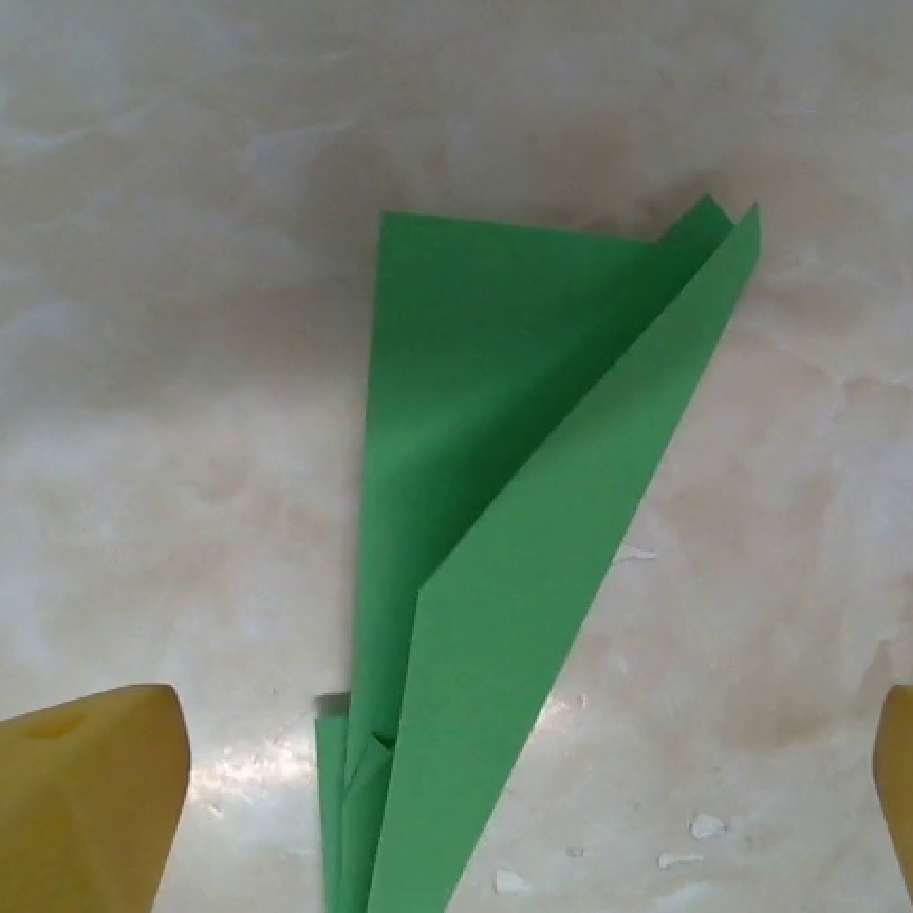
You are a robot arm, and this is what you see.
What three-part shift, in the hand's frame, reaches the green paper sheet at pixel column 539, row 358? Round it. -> 0 centimeters right, 1 centimeter up and 9 centimeters forward, gripper frame.
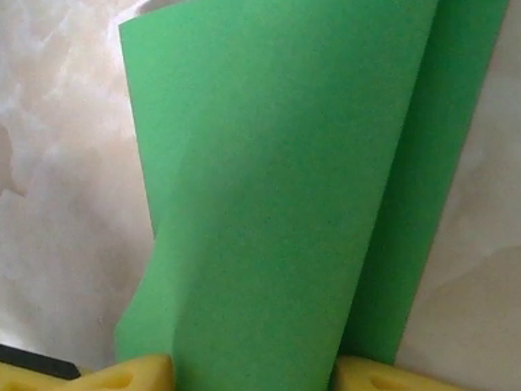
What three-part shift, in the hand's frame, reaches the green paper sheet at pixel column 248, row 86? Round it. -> 0 centimeters left, 5 centimeters up and 1 centimeter forward, gripper frame.
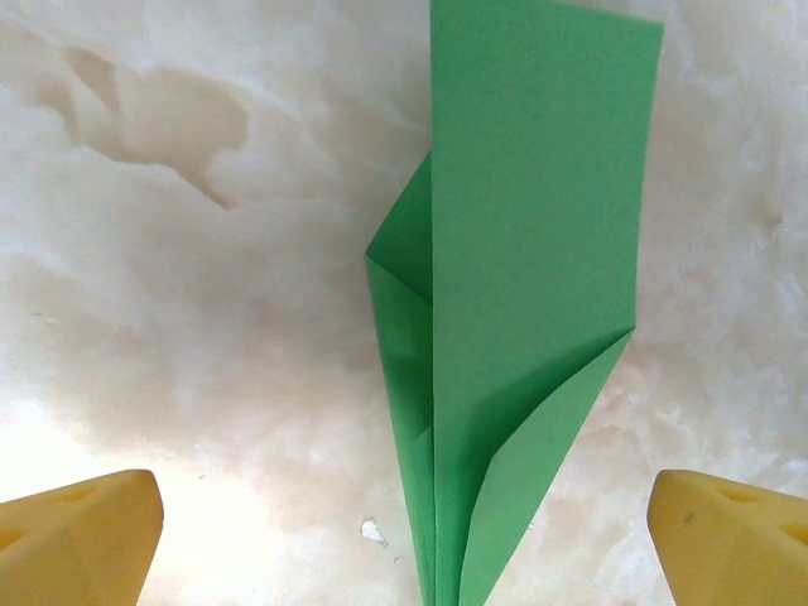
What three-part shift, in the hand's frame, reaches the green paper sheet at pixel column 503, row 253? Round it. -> 3 centimeters right, 3 centimeters up and 6 centimeters forward, gripper frame.
